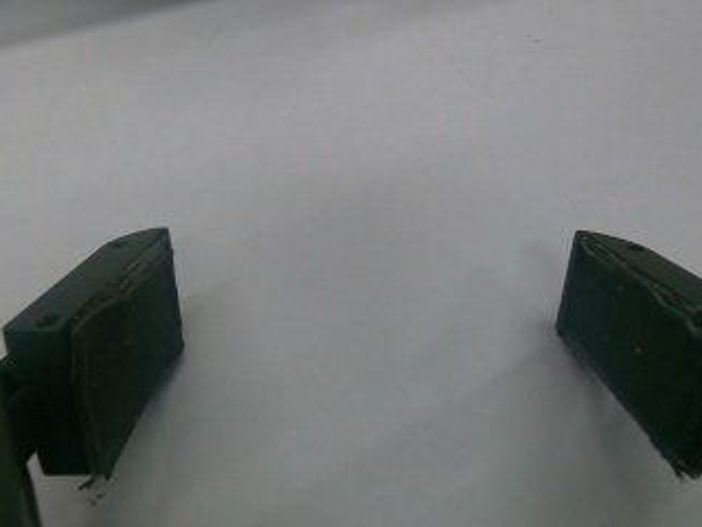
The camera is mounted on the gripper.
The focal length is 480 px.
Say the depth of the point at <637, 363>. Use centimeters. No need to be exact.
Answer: I'd say 7 cm.
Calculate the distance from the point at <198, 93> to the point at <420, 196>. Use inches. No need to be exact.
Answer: Roughly 3 in.
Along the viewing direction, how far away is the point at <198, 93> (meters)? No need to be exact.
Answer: Estimated at 0.15 m.
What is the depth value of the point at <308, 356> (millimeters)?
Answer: The camera is 102 mm from the point at <308, 356>.
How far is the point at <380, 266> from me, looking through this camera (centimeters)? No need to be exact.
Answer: It's roughly 11 cm from the lens.
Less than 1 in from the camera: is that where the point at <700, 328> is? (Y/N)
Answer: N
